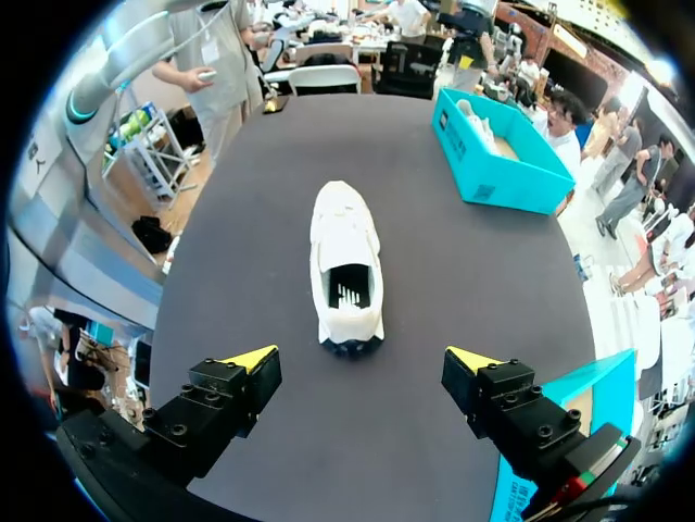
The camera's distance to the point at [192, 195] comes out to 147.9 cm.
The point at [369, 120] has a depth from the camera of 60.7 cm.
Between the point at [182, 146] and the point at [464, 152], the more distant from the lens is the point at [182, 146].
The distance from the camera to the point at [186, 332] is 31.3 cm.
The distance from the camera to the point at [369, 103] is 66.9 cm.
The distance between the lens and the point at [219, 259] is 38.1 cm.
